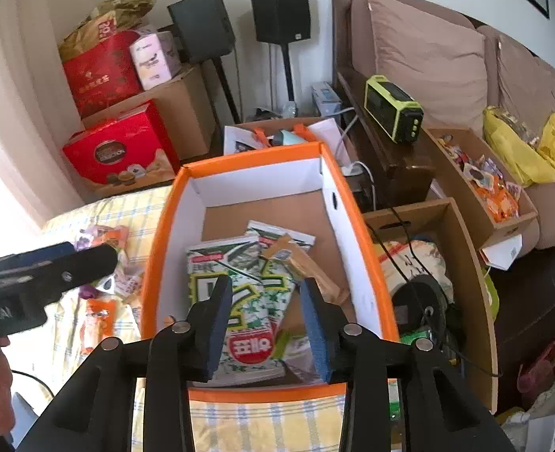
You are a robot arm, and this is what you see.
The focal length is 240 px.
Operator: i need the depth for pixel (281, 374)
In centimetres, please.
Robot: 17.7
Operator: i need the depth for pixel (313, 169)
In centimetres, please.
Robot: 29.2
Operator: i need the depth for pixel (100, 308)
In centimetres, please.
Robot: 23.6
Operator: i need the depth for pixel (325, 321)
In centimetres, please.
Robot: 8.3
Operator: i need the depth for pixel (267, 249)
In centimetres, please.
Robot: 23.7
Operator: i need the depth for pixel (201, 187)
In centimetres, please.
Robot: 29.5
